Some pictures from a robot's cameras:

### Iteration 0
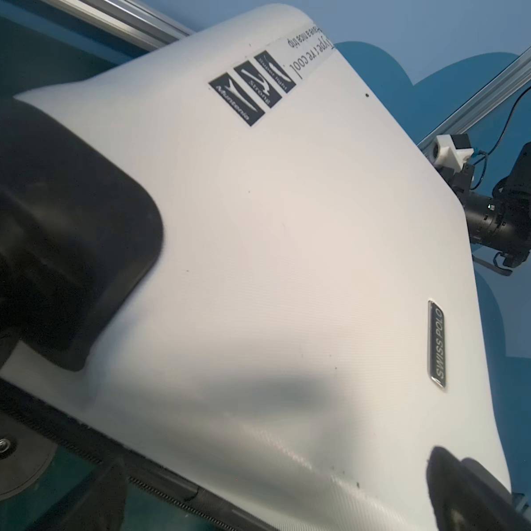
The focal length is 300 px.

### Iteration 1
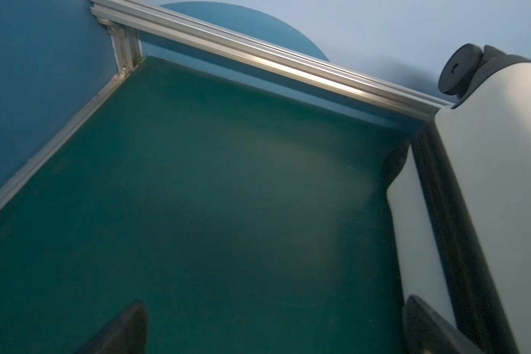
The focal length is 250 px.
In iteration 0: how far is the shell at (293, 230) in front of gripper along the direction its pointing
0.077 m
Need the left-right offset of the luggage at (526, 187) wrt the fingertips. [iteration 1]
0.177 m to the right
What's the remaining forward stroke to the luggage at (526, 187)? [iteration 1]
0.085 m
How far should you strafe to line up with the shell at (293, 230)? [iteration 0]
0.010 m to the right
